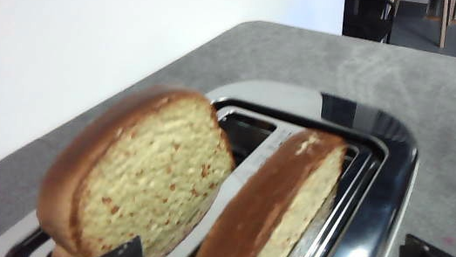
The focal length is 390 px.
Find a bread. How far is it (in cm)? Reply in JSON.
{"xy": [142, 173], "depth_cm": 18.5}
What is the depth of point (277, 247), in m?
0.15
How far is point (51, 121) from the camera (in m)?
0.58
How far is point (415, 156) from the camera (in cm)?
23.0
